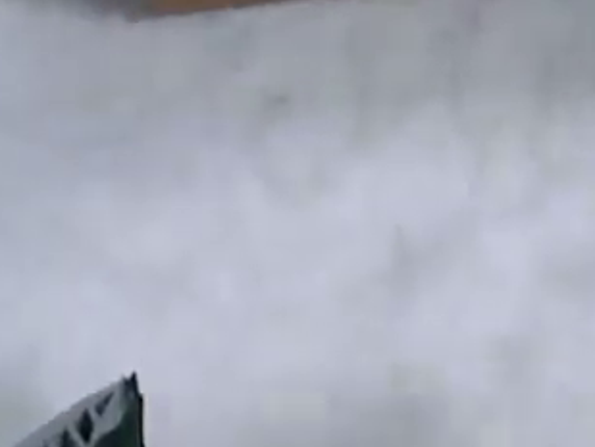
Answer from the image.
How far away from the viewer does the surface at (420,122) sit (centimetres)? A rough figure will do. Number only.
19

Estimate the camera's range to the surface at (14,62). Use centimetres. A rough figure will do. Number only.
19

Tell me the distance from the viewpoint to the surface at (201,368). Use centimetres. A rough figure will do. Number only.
16

How far back from the lens is the surface at (491,313) (centimetres)? A rough figure will do. Number only.
17

How far is the surface at (91,382) from me, looking through this camera (centimetres)? A rough figure will do. Number only.
16

